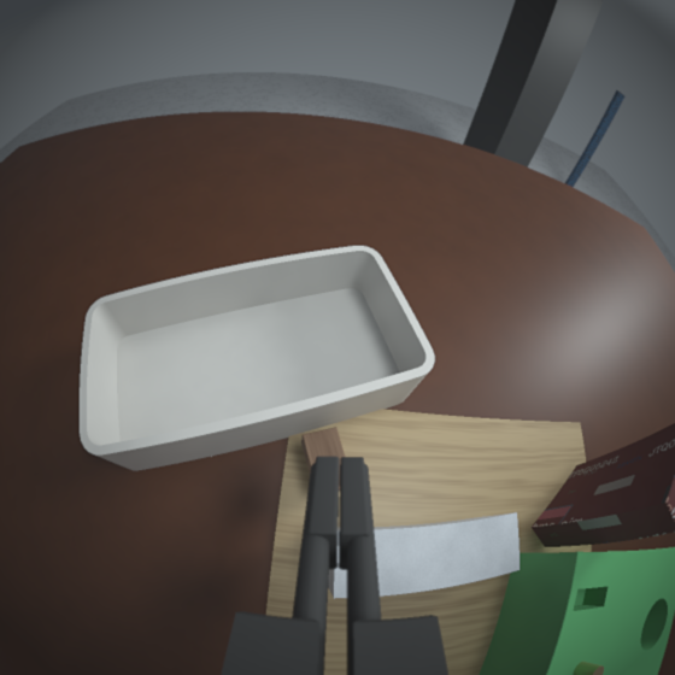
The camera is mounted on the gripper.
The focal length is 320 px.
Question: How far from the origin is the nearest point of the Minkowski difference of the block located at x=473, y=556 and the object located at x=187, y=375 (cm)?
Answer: 6.8 cm

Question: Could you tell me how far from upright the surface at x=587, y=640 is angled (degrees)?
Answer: 90 deg

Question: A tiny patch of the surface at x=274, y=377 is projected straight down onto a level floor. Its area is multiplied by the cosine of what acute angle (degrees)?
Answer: 0 deg

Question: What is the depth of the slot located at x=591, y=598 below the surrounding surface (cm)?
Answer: 2.1 cm

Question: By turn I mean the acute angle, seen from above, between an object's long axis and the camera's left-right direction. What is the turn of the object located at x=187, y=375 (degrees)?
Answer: 19 deg

